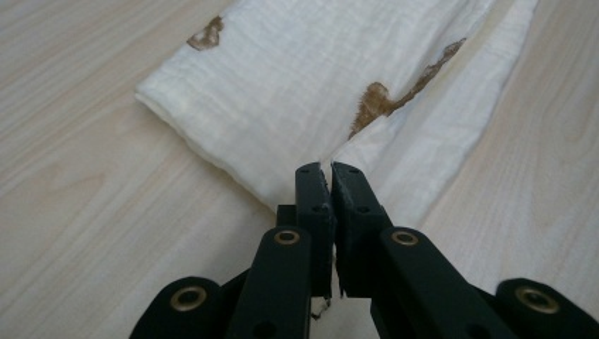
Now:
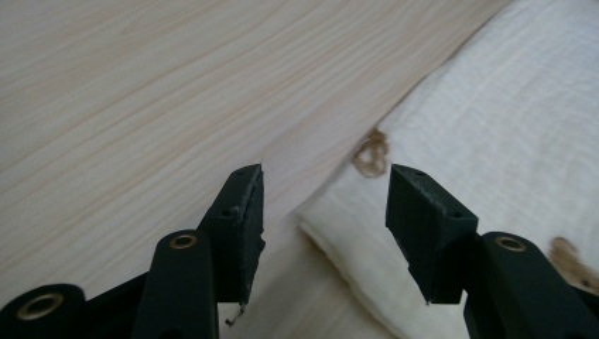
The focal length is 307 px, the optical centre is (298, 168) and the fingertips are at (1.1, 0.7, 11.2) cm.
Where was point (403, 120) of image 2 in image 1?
[240, 4]
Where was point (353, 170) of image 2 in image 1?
[187, 47]
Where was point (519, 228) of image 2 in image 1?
[340, 80]
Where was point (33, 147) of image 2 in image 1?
out of view
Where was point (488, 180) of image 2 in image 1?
[318, 46]
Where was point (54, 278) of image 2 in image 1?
out of view
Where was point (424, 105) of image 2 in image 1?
out of view
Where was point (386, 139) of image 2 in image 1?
[221, 19]
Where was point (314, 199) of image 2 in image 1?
[148, 73]
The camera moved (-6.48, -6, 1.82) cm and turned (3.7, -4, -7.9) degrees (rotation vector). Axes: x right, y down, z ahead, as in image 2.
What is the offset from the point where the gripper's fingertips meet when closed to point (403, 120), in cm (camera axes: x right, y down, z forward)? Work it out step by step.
Match in image 1: (240, 4)
Lens distortion: small
Corrected for the turn = (240, 4) rotated by (-3.7, 4, 7.9) degrees = (284, 25)
Disparity in x = 284 - 403 = -119 px
Pixels from centre = 284 - 298 = -14 px
Depth = (focal length · move right - pixels from centre · move ahead) / disparity = (307 · (-6.48) - (-14) · 1.82) / (-119) = (-1989.36 - (-25.48)) / (-119) = -1963.88 / (-119) = 16.5 cm
Right of the camera = (x - centre x) · depth / focal length = (403 - 298) · 16.5 / 307 = 5.6 cm
Down from the camera = (y - centre y) · depth / focal length = (120 - 168) · 16.5 / 307 = -2.6 cm
From the fingertips = (right, down, depth) - fingertips = (5.6, -2.6, 16.5) - (1.1, 0.7, 11.2) = (4.5, -3.3, 5.3) cm
If I closed now, would that point be between the fingertips? no
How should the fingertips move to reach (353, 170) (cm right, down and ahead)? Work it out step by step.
Match in image 1: (187, 47)
Lens distortion: small
Corrected for the turn = (187, 47) rotated by (-3.7, 4, 7.9) degrees = (228, 60)
Disparity in x = 228 - 353 = -125 px
Pixels from centre = 228 - 298 = -70 px
Depth = (focal length · move right - pixels from centre · move ahead) / disparity = (307 · (-6.48) - (-70) · 1.82) / (-125) = (-1989.36 - (-127.4)) / (-125) = -1861.96 / (-125) = 14.9 cm
Right of the camera = (x - centre x) · depth / focal length = (353 - 298) · 14.9 / 307 = 2.7 cm
Down from the camera = (y - centre y) · depth / focal length = (170 - 168) · 14.9 / 307 = 0.1 cm
From the fingertips = (right, down, depth) - fingertips = (2.7, 0.1, 14.9) - (1.1, 0.7, 11.2) = (1.6, -0.6, 3.7) cm
If I closed now, would that point be between the fingertips? no
